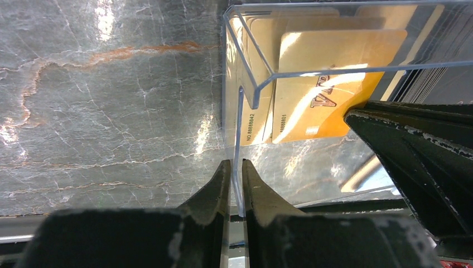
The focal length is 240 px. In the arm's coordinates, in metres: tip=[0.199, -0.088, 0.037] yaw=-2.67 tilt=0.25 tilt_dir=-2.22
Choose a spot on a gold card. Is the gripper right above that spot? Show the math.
Gold card: pixel (314, 99)
Where the gripper would land: (228, 132)
Gap right in the picture ≈ 0.048 m
Gap up in the picture ≈ 0.035 m
Picture right, in the arm's axes = (cos(yaw), sin(yaw)) = (cos(-2.67), sin(-2.67)) = (-0.891, -0.454)
Picture up, in the arm's axes = (-sin(yaw), cos(yaw)) = (0.454, -0.891)
Move = gap right × picture right + gap up × picture up = 0.048 × (-0.891, -0.454) + 0.035 × (0.454, -0.891) = (-0.027, -0.053) m
Target = tip + move = (0.199, -0.088) + (-0.027, -0.053) = (0.172, -0.141) m
Length of the move = √((-0.027)² + (-0.053)²) = 0.059 m
Lined up (within 0.02 m)? 0.059 ≥ 0.02, so no
